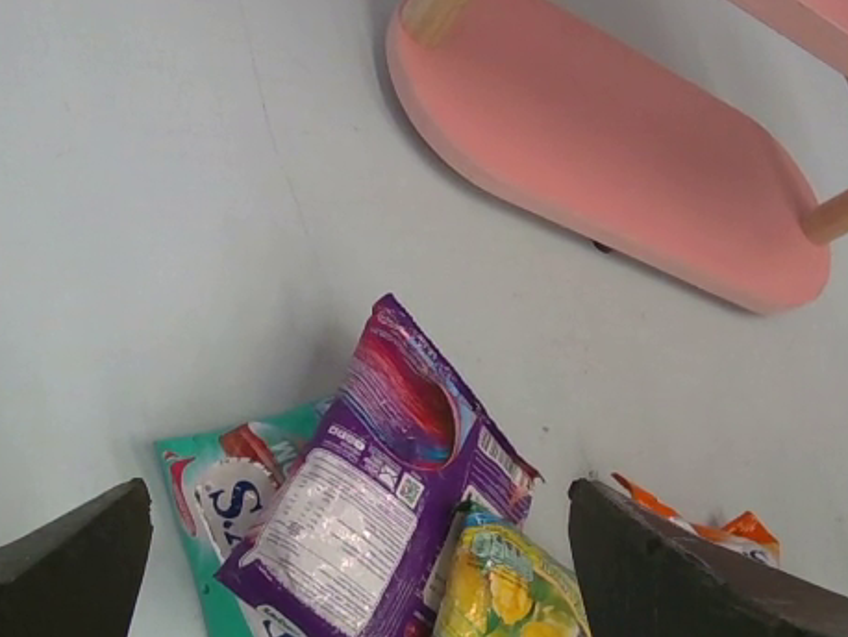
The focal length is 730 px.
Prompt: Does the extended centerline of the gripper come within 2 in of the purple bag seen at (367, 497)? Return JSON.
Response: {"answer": false}

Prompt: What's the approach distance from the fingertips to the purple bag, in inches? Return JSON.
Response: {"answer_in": 3.1}

